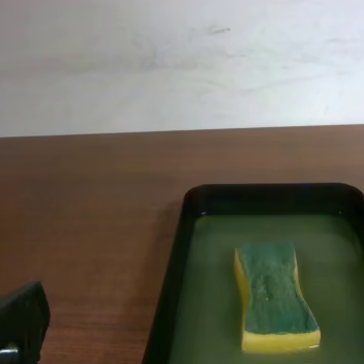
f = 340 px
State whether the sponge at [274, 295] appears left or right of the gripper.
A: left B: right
B
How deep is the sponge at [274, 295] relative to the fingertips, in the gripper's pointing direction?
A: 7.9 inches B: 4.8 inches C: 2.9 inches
B
